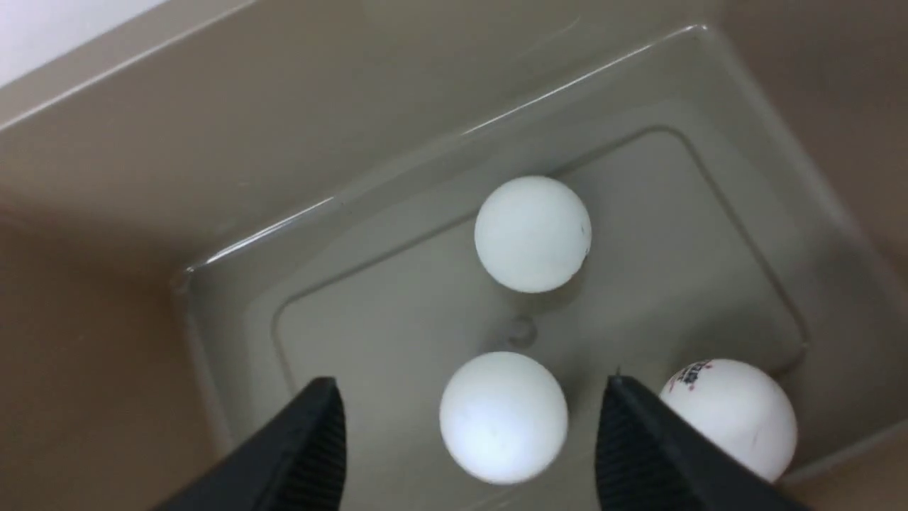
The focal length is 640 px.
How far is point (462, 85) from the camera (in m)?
0.237
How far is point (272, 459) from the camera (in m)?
0.085
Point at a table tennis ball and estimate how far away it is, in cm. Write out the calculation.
Position in the image: (534, 231)
Edge pixels: (506, 286), (558, 181)
Size in pixels = √((558 - 506)² + (286 - 181)²) = 117 px
True size ≈ 3.9 cm
Depth = focal length · true size / size in pixels = 640 · 3.9 / 117 = 21.3 cm
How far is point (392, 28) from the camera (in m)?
0.199
